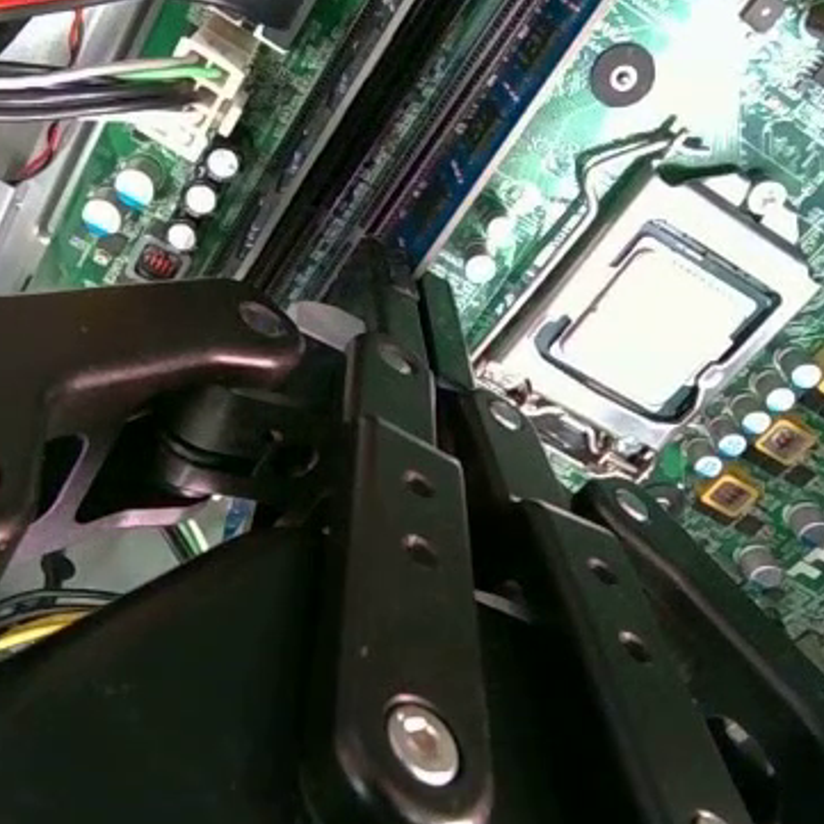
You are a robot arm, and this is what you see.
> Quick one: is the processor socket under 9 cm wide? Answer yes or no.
Yes
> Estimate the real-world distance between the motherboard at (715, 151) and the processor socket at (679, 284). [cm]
2.7 cm
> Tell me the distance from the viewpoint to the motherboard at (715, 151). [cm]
17.5 cm
